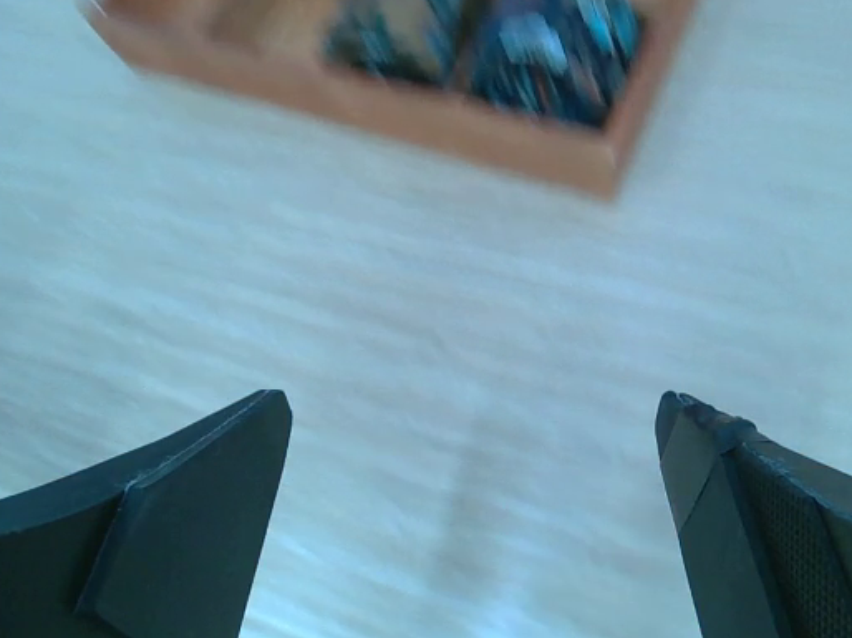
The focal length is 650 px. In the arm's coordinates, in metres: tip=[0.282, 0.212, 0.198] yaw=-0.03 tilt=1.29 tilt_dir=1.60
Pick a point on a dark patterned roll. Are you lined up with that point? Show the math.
Dark patterned roll: pixel (403, 9)
Spot straight below the gripper: (551, 519)
Error right in the image ≈ -0.069 m
Error up in the image ≈ 0.282 m
Image right, in the arm's axes = (cos(yaw), sin(yaw)) = (cos(-0.03), sin(-0.03)) = (1.000, -0.030)
Image up, in the arm's axes = (-sin(yaw), cos(yaw)) = (0.030, 1.000)
Move = error right × image right + error up × image up = -0.069 × (1.000, -0.030) + 0.282 × (0.030, 1.000) = (-0.061, 0.284) m
Goal = tip + move = (0.282, 0.212) + (-0.061, 0.284) = (0.221, 0.496) m
Length of the move = √((-0.061)² + 0.284²) = 0.290 m
Lined up (within 0.02 m)? 0.290 ≥ 0.02, so no
